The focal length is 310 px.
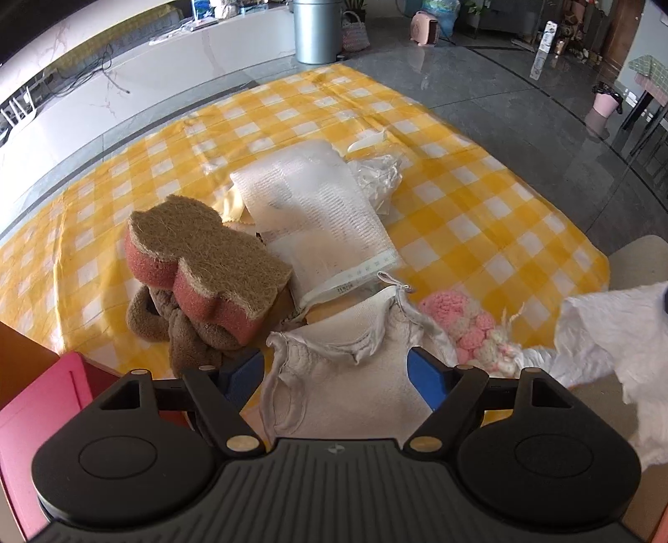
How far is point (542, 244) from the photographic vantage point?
28.9 cm

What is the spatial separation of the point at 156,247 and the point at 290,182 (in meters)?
0.122

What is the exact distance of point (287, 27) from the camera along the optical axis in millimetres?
1230

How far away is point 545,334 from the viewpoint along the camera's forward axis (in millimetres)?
241

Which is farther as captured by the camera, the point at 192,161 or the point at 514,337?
the point at 192,161

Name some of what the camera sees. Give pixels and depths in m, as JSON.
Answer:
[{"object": "checked tablecloth", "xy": [479, 217], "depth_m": 0.301}]

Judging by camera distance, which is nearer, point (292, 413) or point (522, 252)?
point (292, 413)

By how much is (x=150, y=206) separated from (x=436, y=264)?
0.308m

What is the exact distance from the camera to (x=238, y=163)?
1.071 ft

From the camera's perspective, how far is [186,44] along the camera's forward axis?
1024 mm

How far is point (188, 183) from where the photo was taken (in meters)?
0.313

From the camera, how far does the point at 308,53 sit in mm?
1272

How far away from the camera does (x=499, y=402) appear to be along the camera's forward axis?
3.33 inches

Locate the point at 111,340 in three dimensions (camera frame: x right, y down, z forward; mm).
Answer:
(-202, 54, 224)

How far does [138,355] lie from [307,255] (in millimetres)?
170

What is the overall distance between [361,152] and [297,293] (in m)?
0.205

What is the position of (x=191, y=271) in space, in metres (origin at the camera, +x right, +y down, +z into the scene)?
(-0.082, -0.005, 0.165)

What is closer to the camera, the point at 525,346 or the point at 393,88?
the point at 525,346
